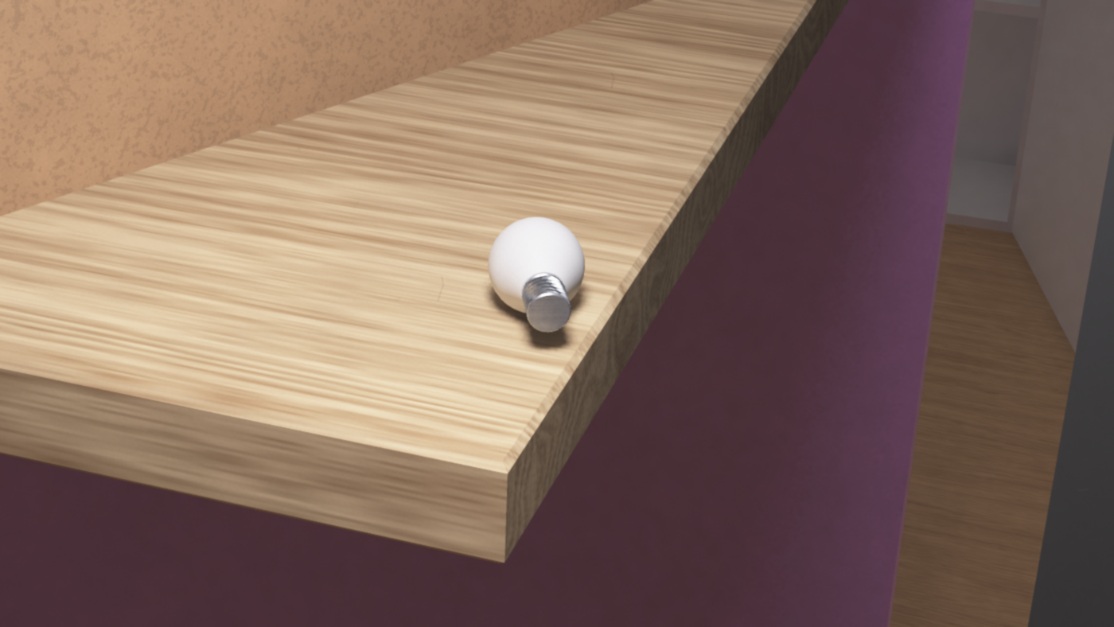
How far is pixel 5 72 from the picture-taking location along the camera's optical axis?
0.614 metres

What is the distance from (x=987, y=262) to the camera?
2765mm

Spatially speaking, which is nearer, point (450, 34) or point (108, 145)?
point (108, 145)

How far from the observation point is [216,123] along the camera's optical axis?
67.8cm

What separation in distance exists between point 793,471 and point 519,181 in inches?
34.08

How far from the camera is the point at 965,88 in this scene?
297.4 centimetres

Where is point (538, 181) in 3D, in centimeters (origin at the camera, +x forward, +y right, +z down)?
(66.7, -0.6, -4.1)

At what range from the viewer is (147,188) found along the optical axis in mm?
651

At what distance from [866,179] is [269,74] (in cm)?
75.7

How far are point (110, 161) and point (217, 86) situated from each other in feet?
0.143

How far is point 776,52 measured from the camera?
2.537 ft

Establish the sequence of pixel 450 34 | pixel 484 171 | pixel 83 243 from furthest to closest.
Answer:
pixel 450 34 → pixel 484 171 → pixel 83 243

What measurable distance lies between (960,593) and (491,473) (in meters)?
1.664

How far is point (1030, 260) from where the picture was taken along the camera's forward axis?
2.751 metres

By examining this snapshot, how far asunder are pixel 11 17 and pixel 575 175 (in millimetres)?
176

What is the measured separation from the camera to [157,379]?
0.551 meters

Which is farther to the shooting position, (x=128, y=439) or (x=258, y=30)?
(x=258, y=30)

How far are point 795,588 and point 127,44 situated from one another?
3.245 feet

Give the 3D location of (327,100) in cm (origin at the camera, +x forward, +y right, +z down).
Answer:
(71.0, -7.5, -7.0)

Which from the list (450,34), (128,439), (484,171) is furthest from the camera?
(450,34)

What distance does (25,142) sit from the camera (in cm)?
62.7

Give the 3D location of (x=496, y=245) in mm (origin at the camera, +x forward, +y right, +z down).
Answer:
(581, -16, -18)
